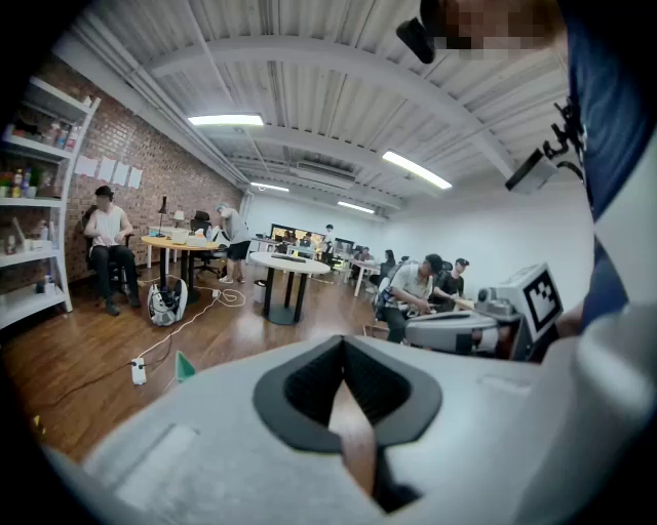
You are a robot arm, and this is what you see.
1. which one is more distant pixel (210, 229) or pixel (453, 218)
The more distant is pixel (453, 218).
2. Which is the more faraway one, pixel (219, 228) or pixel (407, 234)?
Pixel (407, 234) lies farther out.
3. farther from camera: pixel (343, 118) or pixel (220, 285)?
Pixel (220, 285), I'd say.
